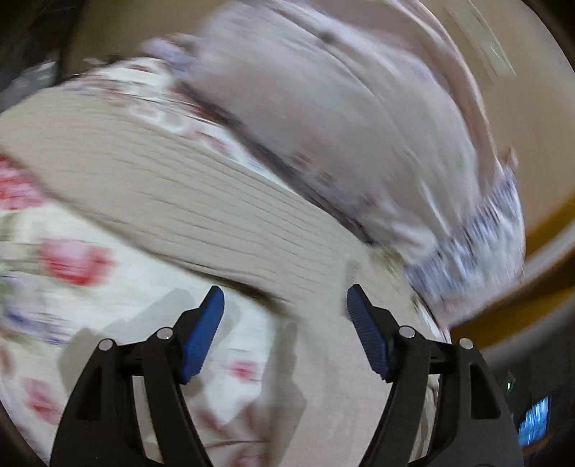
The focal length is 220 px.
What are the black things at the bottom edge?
They are the fingers of the gripper.
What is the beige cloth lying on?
The beige cloth is lying on the floral fabric.
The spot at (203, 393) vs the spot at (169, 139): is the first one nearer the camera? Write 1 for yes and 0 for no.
1
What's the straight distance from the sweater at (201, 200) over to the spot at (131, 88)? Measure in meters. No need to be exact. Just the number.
0.17
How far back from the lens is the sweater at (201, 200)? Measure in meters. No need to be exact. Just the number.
0.17
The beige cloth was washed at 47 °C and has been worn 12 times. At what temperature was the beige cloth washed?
47 °C
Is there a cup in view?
No, there is no cup in view.
